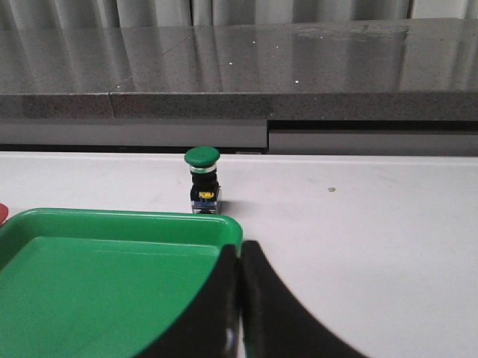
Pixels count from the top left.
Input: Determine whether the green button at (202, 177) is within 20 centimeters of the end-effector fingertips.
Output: No.
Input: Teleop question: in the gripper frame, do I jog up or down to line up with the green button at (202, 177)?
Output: Down.
